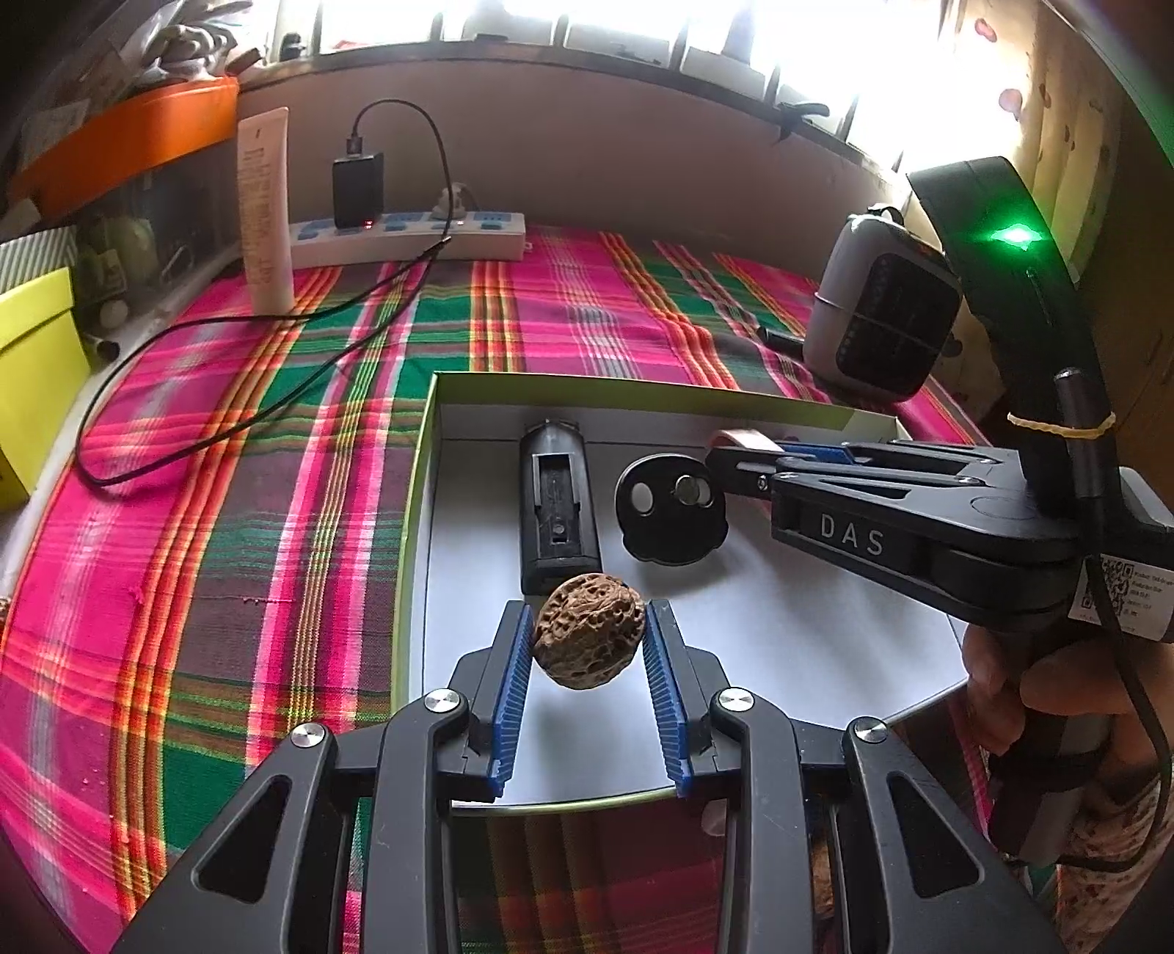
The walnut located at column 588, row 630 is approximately 2.7 centimeters in width.
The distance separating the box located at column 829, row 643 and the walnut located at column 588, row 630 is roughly 10.6 centimeters.
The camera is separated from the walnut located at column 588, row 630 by 11.0 centimeters.
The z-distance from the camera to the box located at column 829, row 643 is 15.2 centimeters.
